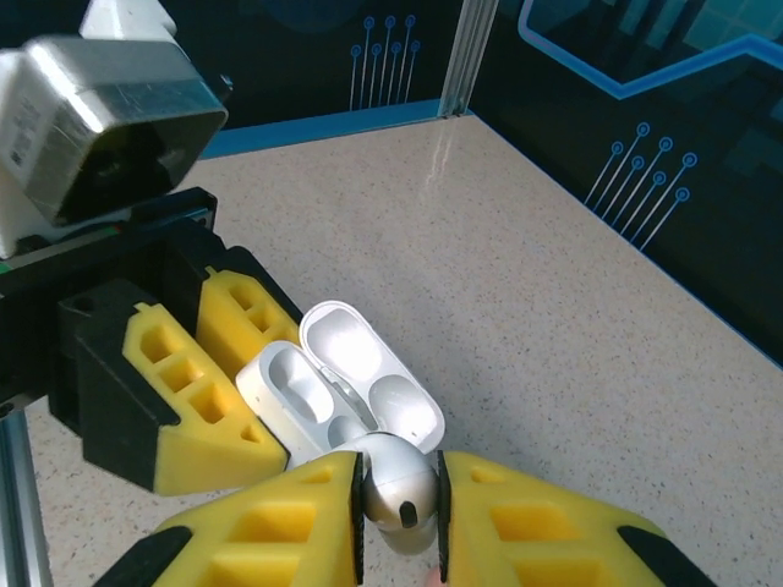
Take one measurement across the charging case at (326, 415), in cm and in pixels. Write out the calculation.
Real size ~ 4.4 cm
Edges: (287, 448), (397, 358)
Apparent size = sqrt((397 - 287)**2 + (448 - 358)**2) = 142 px
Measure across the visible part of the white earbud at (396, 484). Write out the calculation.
Real size ~ 2.4 cm
Edges: (373, 433), (425, 548)
Apparent size = sqrt((425 - 373)**2 + (548 - 433)**2) = 126 px
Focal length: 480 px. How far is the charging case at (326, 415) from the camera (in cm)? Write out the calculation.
Depth = focal length * real size / apparent size = 480 * 4.4 / 142 = 14.9 cm
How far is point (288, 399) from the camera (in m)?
0.146
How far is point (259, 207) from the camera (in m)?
0.586
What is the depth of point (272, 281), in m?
0.178
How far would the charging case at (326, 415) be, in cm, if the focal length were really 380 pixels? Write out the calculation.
Depth = focal length * real size / apparent size = 380 * 4.4 / 142 = 11.8 cm
